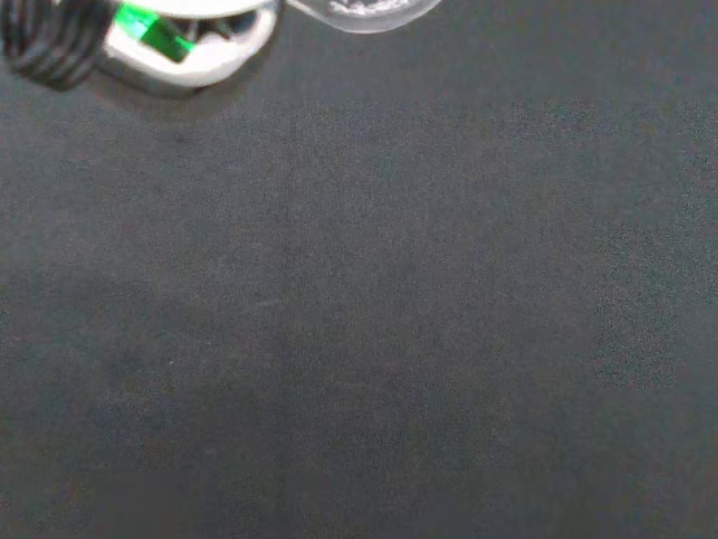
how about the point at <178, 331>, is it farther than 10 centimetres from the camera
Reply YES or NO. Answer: YES
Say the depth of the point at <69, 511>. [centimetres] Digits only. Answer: 22.2
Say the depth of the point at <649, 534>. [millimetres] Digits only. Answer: 257
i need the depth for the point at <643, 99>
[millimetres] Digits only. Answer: 338
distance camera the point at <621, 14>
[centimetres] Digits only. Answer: 35.7
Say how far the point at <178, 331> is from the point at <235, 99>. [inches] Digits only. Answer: 3.7
